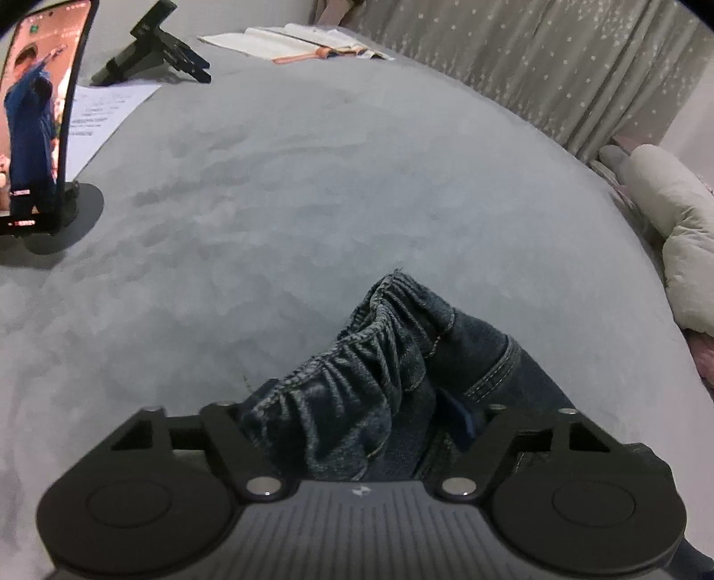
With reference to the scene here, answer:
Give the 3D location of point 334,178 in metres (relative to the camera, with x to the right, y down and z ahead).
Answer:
(-0.023, -0.122, 0.294)

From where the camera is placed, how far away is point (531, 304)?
279 millimetres

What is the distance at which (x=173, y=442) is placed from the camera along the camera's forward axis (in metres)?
0.075

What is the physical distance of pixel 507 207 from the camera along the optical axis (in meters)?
0.391

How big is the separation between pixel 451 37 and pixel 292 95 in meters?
1.990

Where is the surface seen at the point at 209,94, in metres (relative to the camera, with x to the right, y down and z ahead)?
(-0.205, -0.296, 0.354)

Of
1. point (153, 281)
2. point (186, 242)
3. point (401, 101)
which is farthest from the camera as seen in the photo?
point (401, 101)

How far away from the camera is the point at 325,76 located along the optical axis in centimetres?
54.0

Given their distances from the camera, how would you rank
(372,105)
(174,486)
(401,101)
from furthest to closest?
(401,101), (372,105), (174,486)

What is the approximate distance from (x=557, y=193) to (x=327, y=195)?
1.705ft

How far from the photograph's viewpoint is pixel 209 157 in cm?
26.1

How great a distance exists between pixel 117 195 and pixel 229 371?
180 millimetres

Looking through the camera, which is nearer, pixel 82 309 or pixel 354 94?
pixel 82 309

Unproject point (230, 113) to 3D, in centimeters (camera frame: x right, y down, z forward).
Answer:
(-15.5, -23.5, 32.9)

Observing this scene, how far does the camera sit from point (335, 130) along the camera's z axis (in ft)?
1.209

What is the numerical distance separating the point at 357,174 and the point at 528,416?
28.4 centimetres

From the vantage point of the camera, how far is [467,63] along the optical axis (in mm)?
1668

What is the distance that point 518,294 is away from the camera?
0.920 ft

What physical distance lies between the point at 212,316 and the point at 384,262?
0.128 meters

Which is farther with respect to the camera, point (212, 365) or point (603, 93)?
point (603, 93)

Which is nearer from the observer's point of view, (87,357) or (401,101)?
(87,357)

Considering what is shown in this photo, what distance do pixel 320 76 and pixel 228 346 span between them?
1.967 feet

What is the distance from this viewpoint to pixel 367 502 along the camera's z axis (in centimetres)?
5.5
